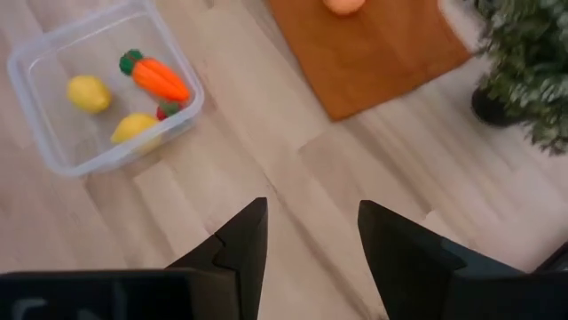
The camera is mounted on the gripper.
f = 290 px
> How deep is the carrot relative to the fingertips, in the gripper's pointing direction?
25.9 cm.
> Say the move that gets the fingers lined up with the carrot.
Move the gripper 16.4 cm left and 3.3 cm up.
